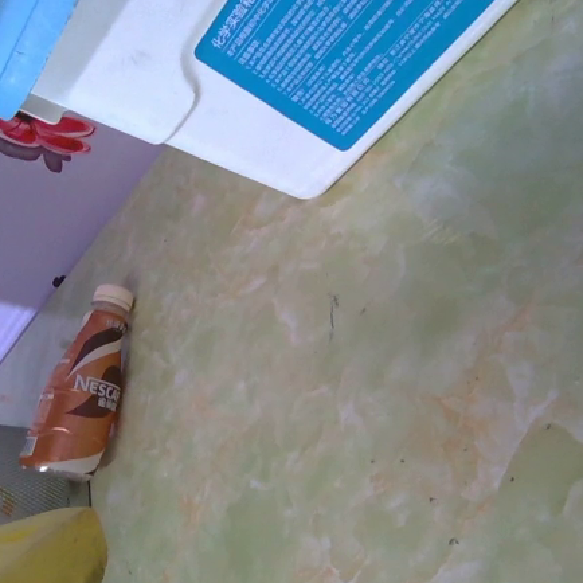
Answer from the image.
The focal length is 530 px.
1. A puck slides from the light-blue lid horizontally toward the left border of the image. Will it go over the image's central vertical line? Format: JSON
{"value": "no"}
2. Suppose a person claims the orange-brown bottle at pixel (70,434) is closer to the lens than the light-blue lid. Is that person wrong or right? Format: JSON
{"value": "wrong"}
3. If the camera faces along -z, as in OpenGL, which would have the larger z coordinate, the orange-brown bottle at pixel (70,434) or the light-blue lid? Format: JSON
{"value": "the light-blue lid"}
